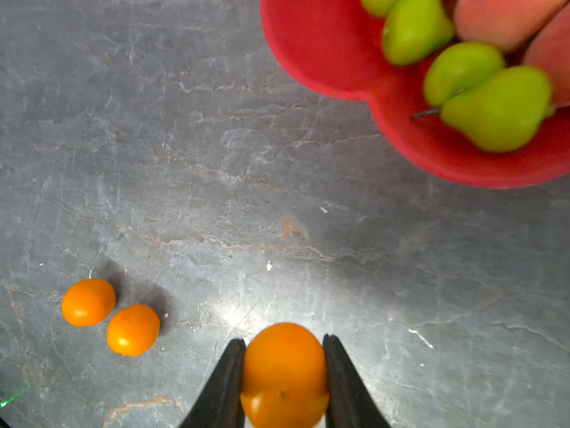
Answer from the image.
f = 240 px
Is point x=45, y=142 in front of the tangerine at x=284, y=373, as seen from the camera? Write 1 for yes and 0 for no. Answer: 0
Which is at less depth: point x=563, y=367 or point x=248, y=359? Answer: point x=248, y=359
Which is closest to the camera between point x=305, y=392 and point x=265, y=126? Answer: point x=305, y=392
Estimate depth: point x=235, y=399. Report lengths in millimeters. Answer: approximately 73 millimeters
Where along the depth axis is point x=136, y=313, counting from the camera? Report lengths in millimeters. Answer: approximately 167 millimeters
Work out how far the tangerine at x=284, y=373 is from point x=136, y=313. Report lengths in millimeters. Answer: approximately 140 millimeters
